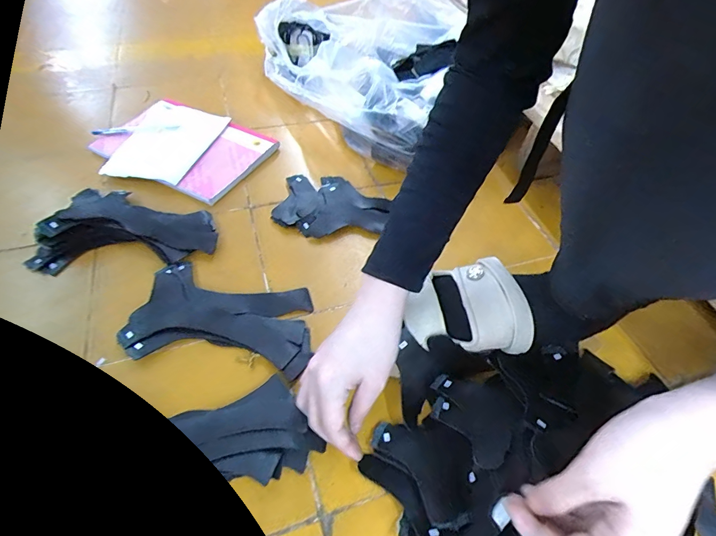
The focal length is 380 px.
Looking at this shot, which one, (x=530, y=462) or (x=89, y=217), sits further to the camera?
(x=89, y=217)

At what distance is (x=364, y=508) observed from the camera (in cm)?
33.5

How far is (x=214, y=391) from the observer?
0.388 m

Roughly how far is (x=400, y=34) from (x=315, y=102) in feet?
0.824

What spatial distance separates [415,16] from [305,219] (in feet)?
1.602

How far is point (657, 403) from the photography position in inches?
8.97

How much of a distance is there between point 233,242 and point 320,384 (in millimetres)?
274

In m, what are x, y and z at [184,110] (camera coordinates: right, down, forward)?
(-0.313, -0.285, 0.681)

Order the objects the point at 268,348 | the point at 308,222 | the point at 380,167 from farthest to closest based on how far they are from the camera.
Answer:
the point at 380,167 → the point at 308,222 → the point at 268,348

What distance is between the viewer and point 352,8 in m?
0.746

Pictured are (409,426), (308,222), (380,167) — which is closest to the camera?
(409,426)

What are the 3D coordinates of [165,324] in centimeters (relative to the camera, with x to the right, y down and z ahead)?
(-21.5, 6.3, 42.1)

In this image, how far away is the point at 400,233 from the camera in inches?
13.59

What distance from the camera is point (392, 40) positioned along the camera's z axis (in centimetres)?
71.8

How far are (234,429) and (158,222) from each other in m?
0.294

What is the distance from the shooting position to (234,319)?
0.434 metres

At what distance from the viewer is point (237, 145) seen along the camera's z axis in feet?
2.005

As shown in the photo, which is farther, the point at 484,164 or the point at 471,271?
the point at 471,271

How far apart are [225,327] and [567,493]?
348 millimetres

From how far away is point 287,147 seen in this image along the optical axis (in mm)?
642

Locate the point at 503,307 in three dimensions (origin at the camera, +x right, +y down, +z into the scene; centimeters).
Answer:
(14.2, 3.9, 37.0)

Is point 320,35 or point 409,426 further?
point 320,35

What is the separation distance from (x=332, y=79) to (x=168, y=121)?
298mm
